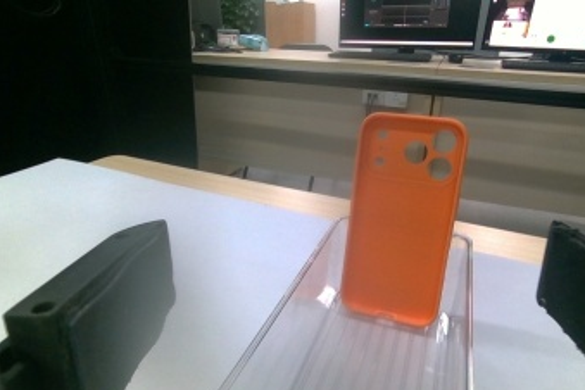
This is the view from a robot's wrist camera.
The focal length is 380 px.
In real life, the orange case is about 15 cm long.
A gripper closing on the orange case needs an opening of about 7 cm.
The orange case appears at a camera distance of 28 cm.
